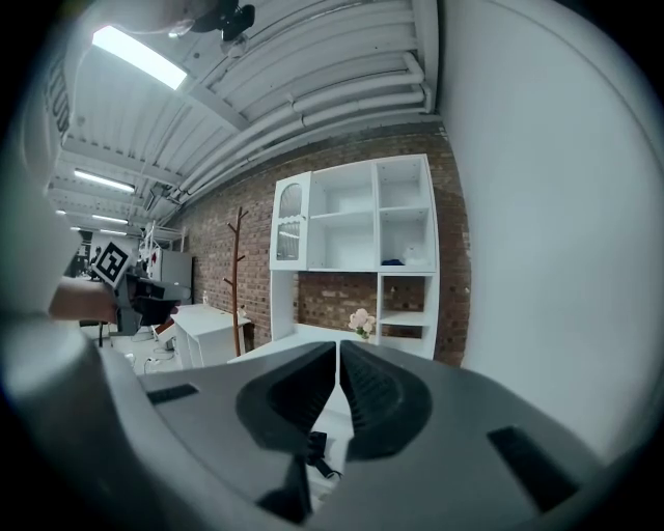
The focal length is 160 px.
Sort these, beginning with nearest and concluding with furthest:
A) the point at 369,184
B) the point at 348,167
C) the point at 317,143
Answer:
the point at 348,167
the point at 369,184
the point at 317,143

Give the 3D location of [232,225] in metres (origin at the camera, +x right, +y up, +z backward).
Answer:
(-1.273, 0.480, -1.682)

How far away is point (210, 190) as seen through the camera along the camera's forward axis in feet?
6.729

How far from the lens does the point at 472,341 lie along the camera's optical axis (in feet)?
2.413

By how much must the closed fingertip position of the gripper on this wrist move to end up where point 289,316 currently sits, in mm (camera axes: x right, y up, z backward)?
(-360, -356, -1055)

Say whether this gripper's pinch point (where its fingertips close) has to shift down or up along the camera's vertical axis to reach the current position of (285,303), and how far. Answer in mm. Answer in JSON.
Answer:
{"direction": "down", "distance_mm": 239}

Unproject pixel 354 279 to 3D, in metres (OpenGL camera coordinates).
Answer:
(0.127, -0.108, -1.122)

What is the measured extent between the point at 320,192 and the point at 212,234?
6.069ft

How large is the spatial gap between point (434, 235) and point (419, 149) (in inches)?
34.08

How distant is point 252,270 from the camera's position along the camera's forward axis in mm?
1502

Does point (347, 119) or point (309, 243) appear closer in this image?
point (309, 243)

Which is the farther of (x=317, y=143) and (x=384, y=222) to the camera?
(x=317, y=143)

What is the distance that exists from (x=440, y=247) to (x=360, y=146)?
1063 mm

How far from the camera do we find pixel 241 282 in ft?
5.117

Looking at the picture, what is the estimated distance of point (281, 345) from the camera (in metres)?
0.931

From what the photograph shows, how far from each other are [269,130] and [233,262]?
1330mm

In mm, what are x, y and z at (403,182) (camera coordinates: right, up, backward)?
(458, 573, -961)

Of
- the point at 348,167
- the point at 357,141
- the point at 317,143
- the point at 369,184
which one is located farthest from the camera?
the point at 317,143

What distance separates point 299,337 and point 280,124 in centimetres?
189.1

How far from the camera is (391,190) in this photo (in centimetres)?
98.8

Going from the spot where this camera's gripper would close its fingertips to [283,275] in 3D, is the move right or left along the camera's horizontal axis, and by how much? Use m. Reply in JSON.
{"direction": "left", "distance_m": 0.385}

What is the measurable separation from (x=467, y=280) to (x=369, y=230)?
74.4cm

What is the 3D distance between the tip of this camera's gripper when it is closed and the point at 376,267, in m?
0.694

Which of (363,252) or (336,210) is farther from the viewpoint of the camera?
(336,210)

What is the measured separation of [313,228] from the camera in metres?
0.969

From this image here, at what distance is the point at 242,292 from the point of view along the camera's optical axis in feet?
5.074

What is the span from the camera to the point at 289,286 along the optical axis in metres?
1.183
